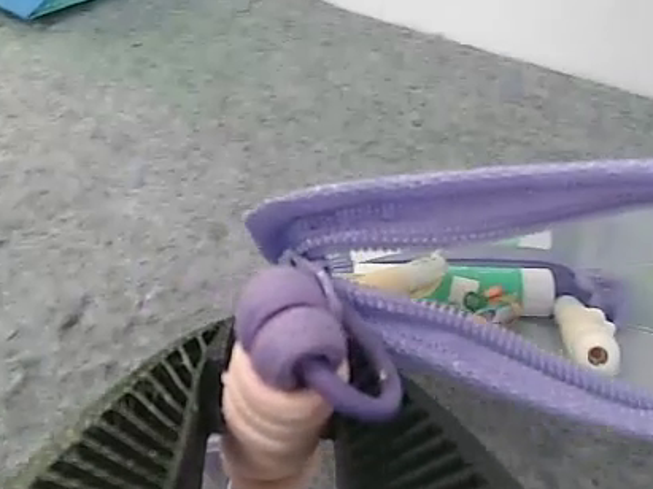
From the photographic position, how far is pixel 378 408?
0.340 feet

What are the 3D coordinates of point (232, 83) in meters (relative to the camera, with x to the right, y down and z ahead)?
(-0.060, -0.103, 0.451)

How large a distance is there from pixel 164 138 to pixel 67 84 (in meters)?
0.089

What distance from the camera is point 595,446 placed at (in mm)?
277

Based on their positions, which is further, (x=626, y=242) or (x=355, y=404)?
(x=626, y=242)

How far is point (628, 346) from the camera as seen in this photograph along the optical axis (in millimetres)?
309

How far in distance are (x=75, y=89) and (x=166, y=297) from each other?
0.188 meters

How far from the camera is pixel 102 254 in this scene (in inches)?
13.42

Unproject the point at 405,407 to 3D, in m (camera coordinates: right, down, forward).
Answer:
(0.011, 0.023, 0.105)

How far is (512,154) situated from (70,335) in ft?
0.827

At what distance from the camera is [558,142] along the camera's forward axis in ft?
1.363

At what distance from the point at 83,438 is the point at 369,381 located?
0.041m

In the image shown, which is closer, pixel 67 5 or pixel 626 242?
pixel 626 242

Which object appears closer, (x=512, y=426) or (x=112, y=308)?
(x=512, y=426)

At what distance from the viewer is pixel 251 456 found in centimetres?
11.1

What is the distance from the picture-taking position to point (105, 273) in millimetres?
332

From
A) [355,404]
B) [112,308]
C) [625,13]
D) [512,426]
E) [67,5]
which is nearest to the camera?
[355,404]

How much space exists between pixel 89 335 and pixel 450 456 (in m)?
0.243

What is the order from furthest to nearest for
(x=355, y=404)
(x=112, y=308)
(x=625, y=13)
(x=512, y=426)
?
(x=625, y=13)
(x=112, y=308)
(x=512, y=426)
(x=355, y=404)

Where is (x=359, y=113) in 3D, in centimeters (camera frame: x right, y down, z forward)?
(2.0, -8.0, 43.1)

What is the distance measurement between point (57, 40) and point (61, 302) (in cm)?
24.3

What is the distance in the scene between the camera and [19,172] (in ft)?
1.254

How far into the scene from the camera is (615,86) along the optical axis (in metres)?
0.461
